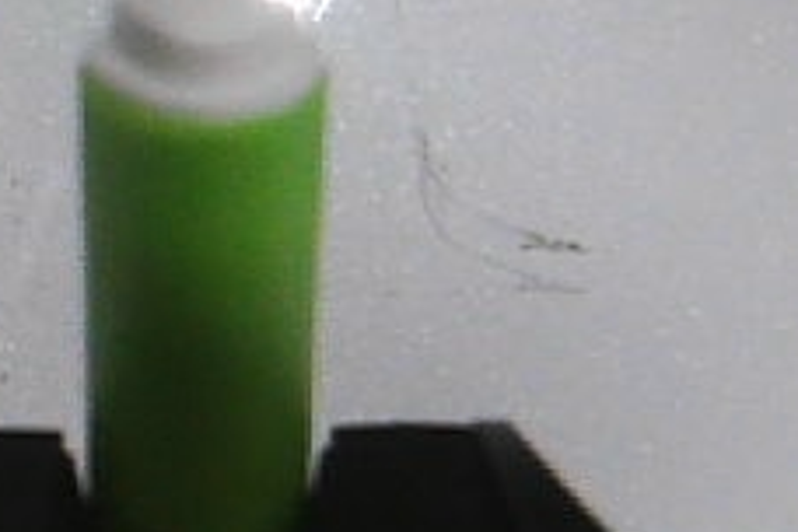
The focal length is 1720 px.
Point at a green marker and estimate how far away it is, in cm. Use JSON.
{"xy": [208, 82], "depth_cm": 9.8}
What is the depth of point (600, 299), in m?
0.26
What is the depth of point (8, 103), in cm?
27.9
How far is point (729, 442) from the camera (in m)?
0.25
